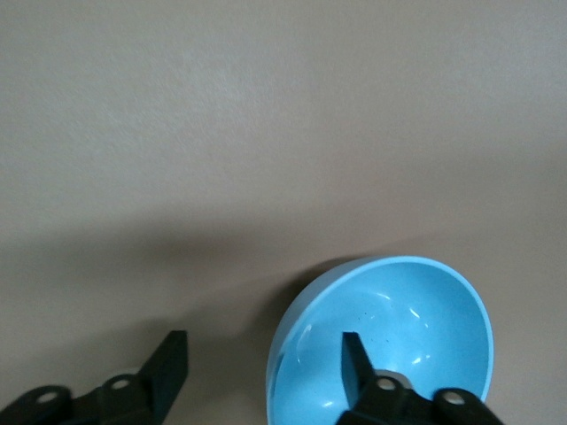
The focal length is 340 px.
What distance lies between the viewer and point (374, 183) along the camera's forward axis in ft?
0.723

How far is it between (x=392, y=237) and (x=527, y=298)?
138mm

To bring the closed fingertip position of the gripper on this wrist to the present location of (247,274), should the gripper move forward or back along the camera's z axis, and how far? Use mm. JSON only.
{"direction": "forward", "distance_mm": 39}

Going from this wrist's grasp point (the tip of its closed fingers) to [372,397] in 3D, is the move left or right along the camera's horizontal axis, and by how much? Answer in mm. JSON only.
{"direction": "right", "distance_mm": 36}

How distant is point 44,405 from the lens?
98 millimetres

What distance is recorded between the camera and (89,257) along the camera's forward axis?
0.583 feet

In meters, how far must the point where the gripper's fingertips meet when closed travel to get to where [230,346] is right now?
0.049

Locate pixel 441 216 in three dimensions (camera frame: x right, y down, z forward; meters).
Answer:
(0.108, 0.000, 0.238)

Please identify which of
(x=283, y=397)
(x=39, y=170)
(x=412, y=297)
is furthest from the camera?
(x=412, y=297)

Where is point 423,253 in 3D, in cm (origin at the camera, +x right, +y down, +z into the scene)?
(9.5, 2.6, 23.8)

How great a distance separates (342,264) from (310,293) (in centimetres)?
3.9

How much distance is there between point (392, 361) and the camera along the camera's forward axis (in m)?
0.224

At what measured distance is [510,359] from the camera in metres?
0.273

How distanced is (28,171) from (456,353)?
255 mm

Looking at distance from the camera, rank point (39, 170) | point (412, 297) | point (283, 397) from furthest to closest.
point (412, 297), point (283, 397), point (39, 170)

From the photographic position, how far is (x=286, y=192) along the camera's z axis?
204 millimetres

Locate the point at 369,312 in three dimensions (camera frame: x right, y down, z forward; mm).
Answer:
(54, 62, 220)

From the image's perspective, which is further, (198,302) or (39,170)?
(198,302)

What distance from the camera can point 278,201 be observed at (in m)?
0.204

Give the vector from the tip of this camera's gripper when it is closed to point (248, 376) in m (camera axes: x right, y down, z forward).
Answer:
(-0.013, 0.036, 0.046)

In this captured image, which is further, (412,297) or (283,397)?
(412,297)

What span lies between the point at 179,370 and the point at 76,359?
0.249 feet

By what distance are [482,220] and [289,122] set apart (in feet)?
0.526

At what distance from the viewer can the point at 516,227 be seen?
259 mm

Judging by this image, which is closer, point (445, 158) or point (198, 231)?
point (198, 231)

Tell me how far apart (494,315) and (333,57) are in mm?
225

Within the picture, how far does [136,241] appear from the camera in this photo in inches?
7.22
